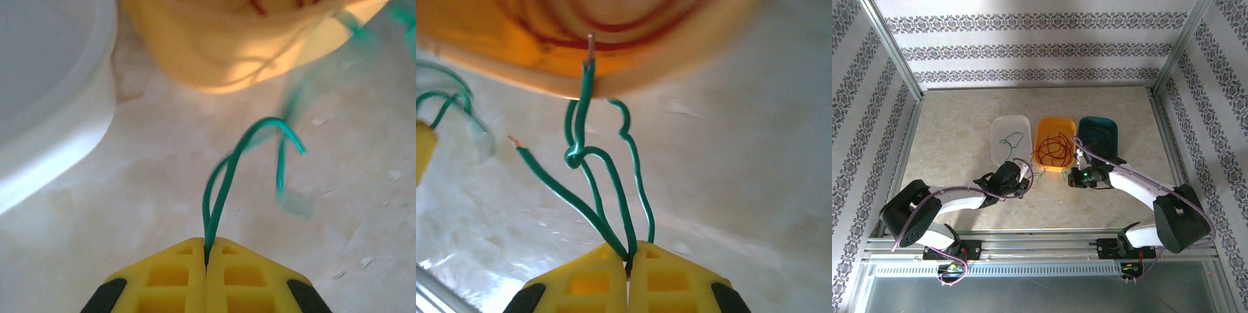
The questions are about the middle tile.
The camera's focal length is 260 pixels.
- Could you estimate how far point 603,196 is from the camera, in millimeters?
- Looks like 150 millimetres.
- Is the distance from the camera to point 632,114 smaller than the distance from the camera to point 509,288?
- Yes.
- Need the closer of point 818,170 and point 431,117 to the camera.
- I'd say point 818,170.
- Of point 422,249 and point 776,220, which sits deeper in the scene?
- Point 422,249, I'd say.
